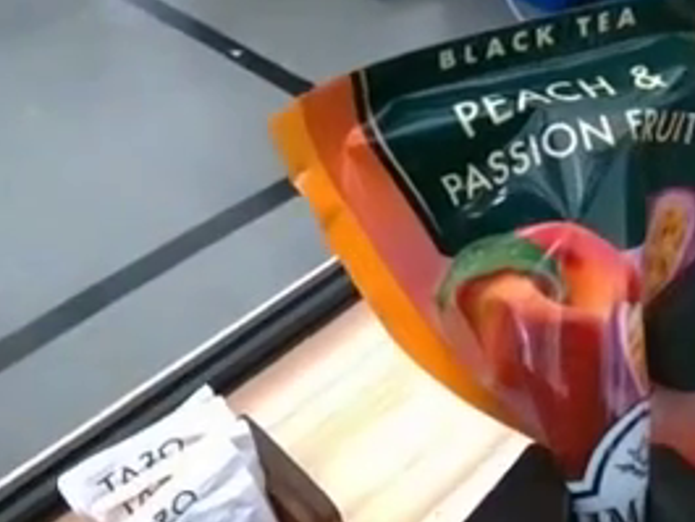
Which of the spot at pixel (93, 400) and the spot at pixel (308, 371) is at the front, depth-wise? Tell me briefly.
Answer: Pretty sure it's the spot at pixel (308, 371).
Quick one: depth of the spot at pixel (22, 436)? Tell me briefly.
Answer: 1.52 m from the camera.
what depth is the spot at pixel (344, 331) at
Tell me briefly.
Answer: Around 0.50 m.
Which one is more distant from the lens: the spot at pixel (465, 276) or the spot at pixel (121, 3)? Tell me briefly.
Answer: The more distant is the spot at pixel (121, 3).
So how far is the spot at pixel (93, 400) from the spot at pixel (121, 3)? Tell me briefly.
Answer: My estimate is 1.51 m.
